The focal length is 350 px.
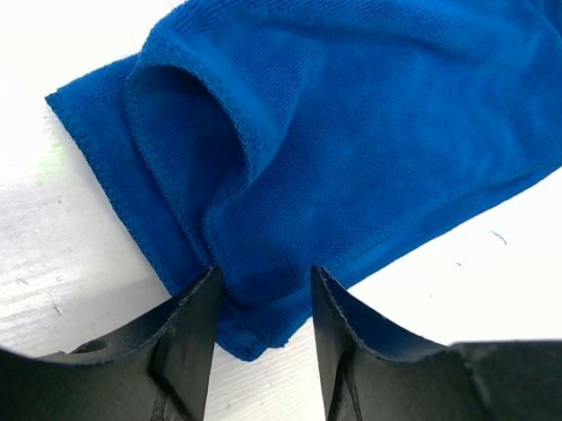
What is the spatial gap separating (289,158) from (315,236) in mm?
38

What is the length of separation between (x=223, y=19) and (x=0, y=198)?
0.10 m

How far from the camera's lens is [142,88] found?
123mm

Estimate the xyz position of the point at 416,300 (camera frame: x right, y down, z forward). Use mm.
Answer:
(88, 59, 225)

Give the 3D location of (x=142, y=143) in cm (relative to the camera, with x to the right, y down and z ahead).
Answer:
(-5.1, -2.5, 13.1)

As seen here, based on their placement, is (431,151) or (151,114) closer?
(151,114)

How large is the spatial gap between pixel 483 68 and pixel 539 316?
0.23 meters

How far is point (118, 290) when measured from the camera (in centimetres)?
14.6

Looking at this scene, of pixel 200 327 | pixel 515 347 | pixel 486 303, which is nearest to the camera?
pixel 515 347

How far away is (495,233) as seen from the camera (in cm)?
25.2

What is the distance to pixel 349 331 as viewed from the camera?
0.08m

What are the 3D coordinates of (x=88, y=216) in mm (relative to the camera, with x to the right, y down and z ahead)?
(-76, 2, 138)

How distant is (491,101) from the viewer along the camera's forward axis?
0.20 meters

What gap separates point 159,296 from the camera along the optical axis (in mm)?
153

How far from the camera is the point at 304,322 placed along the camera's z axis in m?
0.17

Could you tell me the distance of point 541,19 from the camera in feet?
0.68

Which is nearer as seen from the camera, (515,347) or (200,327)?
(515,347)

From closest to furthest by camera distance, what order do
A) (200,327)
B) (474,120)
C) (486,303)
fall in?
(200,327), (474,120), (486,303)

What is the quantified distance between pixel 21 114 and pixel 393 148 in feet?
0.51

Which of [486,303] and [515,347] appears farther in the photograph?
[486,303]

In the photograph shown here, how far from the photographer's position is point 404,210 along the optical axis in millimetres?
179

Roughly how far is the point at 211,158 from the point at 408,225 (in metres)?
0.11

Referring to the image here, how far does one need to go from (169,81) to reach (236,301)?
93 millimetres
